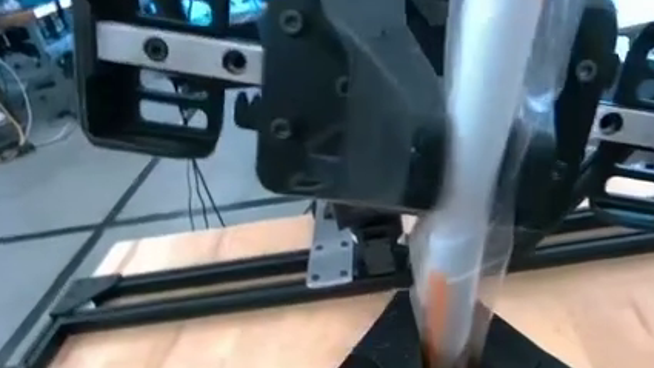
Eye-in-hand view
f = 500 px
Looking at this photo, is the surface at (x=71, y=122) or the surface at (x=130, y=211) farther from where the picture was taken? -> Of the surface at (x=71, y=122) and the surface at (x=130, y=211), the one farther from the camera is the surface at (x=71, y=122).
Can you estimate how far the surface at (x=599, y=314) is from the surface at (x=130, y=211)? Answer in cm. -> A string stretched from the surface at (x=130, y=211) to the surface at (x=599, y=314) would measure 273.5 centimeters.
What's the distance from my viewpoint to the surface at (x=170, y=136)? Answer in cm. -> From the lens, the surface at (x=170, y=136) is about 16.3 centimeters away.
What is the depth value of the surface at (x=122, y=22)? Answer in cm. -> The distance from the camera to the surface at (x=122, y=22) comes out to 14.9 centimeters.
